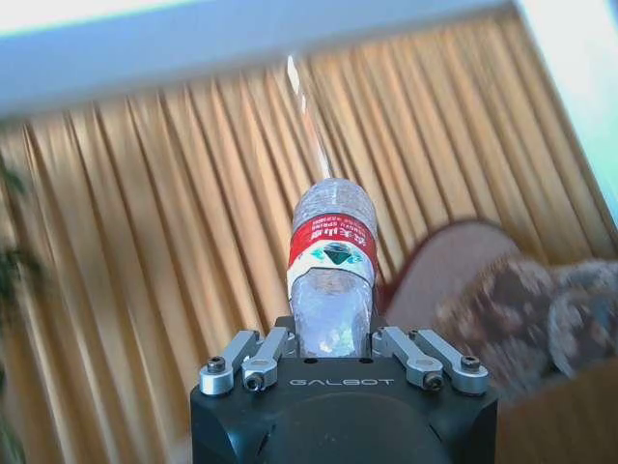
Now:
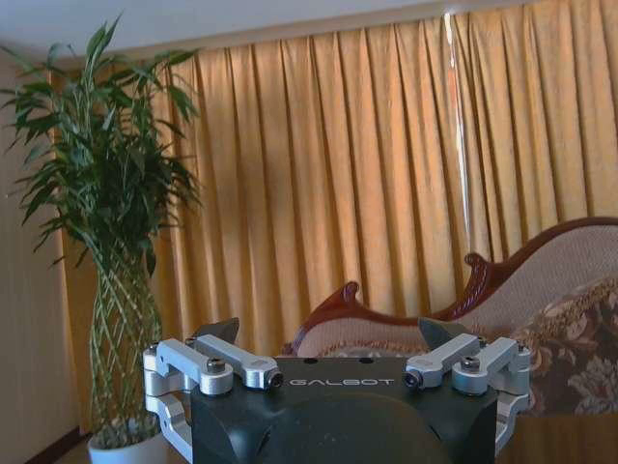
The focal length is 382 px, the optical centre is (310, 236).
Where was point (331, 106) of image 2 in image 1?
[195, 159]
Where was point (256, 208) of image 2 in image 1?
[131, 279]
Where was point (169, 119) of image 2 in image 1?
[4, 200]
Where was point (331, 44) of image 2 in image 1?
[183, 99]
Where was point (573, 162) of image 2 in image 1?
[425, 176]
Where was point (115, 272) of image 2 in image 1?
out of view
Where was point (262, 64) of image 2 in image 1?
[110, 126]
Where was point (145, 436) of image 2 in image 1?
out of view
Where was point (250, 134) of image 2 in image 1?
[110, 201]
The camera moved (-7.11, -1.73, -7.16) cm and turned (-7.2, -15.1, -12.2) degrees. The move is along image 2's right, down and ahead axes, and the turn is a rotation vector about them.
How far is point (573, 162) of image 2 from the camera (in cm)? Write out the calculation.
Same point in image 1: (425, 176)
Lens distortion: small
With the camera's turn undone = (425, 176) rotated by (7.2, 15.1, 12.2) degrees = (570, 156)
Parallax in y = 156 - 162 = -6 px, too small to triangulate
Depth ≈ 220.6 cm
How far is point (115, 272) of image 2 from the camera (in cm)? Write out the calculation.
Same point in image 1: out of view, so can't triangulate
Depth ≈ 166.6 cm
